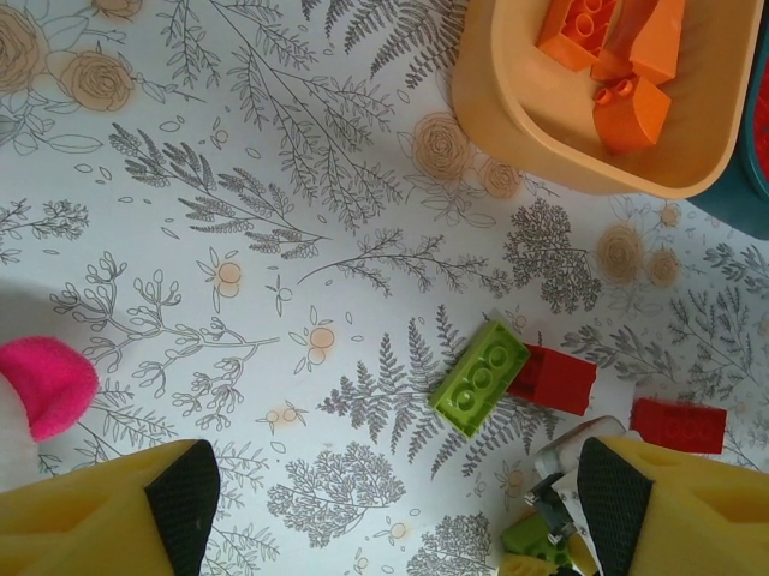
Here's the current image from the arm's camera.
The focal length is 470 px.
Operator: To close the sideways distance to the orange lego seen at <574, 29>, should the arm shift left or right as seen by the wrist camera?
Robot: Right
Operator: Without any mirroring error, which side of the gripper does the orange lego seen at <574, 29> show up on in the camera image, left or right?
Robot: Right
